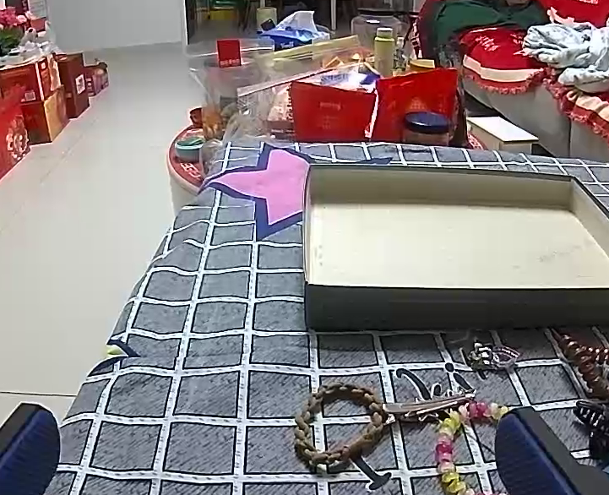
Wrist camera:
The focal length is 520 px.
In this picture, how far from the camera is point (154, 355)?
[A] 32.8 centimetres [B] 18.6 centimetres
A
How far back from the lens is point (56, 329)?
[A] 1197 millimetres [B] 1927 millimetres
A
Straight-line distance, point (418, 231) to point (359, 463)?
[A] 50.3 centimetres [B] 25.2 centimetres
B
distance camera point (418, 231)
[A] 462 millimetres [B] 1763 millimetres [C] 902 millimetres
A
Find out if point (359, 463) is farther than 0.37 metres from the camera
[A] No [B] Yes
A
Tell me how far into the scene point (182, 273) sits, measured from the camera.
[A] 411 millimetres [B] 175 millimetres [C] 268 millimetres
A
